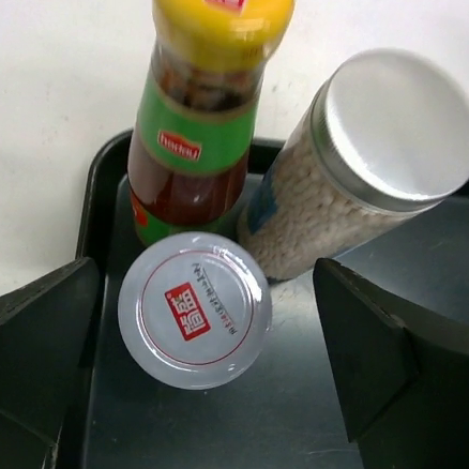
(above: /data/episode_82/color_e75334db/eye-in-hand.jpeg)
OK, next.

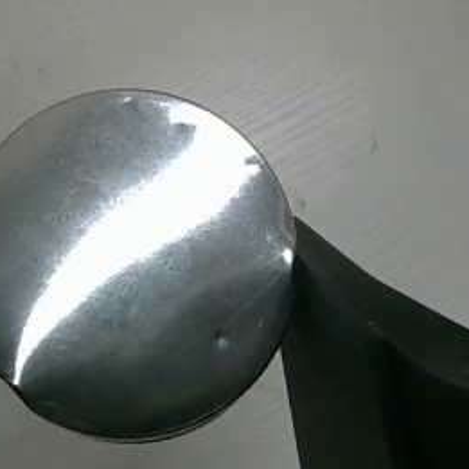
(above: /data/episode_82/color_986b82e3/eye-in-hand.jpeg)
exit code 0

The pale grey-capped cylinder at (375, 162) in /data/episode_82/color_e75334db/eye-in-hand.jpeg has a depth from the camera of 13.4 centimeters.
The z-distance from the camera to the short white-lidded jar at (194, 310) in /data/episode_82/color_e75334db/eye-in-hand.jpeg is 16.3 centimeters.
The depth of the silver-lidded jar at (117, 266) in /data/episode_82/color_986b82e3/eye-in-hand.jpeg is 11.0 centimeters.
